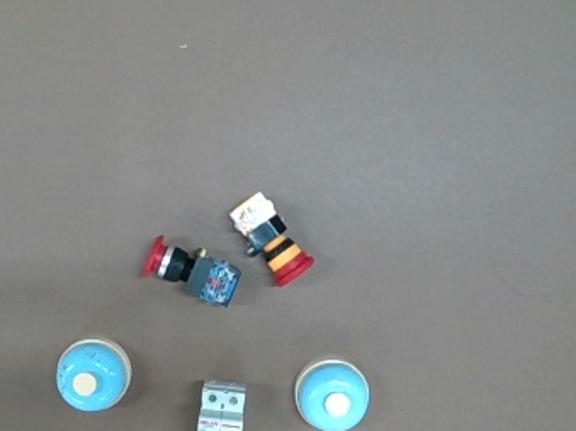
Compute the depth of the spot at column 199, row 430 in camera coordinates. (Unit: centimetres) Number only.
50.8
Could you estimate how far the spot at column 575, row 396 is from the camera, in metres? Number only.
0.590
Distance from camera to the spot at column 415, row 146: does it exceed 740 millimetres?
no
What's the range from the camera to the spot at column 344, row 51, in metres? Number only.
0.576
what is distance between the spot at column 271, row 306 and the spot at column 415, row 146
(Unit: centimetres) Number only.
18.5
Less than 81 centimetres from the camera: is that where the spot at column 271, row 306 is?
yes
